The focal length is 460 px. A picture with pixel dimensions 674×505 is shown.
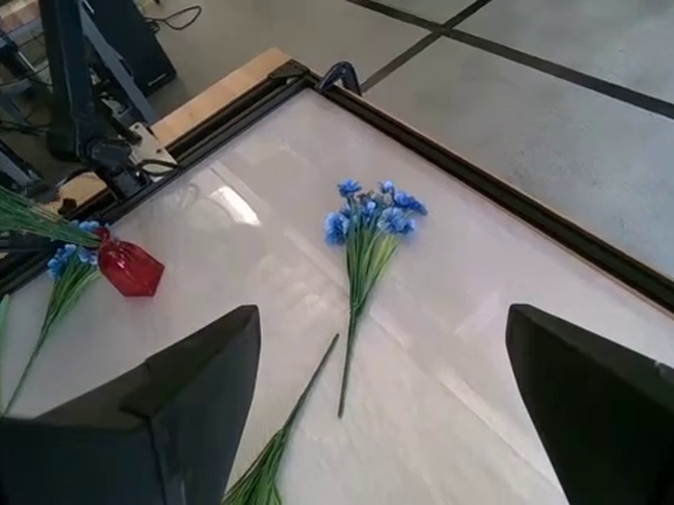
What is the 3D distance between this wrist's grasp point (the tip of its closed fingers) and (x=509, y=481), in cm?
39.0

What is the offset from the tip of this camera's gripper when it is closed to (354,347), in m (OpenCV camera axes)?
(0.009, 0.091, 0.417)

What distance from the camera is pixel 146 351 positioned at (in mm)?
596

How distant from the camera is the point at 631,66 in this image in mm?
1810

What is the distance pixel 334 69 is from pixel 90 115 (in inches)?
15.57

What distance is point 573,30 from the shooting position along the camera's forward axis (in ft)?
6.64

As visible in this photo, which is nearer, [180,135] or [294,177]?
[294,177]

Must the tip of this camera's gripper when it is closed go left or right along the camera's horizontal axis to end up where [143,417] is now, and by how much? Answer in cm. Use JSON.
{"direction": "left", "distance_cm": 3.6}

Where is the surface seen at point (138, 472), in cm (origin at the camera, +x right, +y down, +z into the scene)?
(-2.4, 2.6, 5.4)

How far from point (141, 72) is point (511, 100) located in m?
1.92

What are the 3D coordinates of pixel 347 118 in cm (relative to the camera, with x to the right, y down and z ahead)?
(1.8, -22.3, 75.9)

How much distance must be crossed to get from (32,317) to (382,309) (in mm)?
531

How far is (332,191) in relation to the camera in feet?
2.21

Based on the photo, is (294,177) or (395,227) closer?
(395,227)

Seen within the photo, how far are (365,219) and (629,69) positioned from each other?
1798 mm

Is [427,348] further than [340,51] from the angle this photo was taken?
No

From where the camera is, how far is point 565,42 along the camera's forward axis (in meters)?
1.99

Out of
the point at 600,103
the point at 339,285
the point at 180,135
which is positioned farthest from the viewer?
the point at 600,103

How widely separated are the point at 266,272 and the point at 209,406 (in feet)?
1.81

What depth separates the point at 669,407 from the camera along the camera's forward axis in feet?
0.20

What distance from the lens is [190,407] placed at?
0.07 meters

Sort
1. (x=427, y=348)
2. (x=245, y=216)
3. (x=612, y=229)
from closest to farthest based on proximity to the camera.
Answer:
(x=427, y=348) < (x=245, y=216) < (x=612, y=229)

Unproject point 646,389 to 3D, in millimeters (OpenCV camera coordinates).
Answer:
(45, 20, 65)

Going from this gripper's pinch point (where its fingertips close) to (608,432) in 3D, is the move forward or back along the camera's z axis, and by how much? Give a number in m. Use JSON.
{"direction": "back", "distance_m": 0.037}

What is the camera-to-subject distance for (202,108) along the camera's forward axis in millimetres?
871

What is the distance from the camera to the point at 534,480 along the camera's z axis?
16.14 inches

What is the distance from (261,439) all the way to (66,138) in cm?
49.9
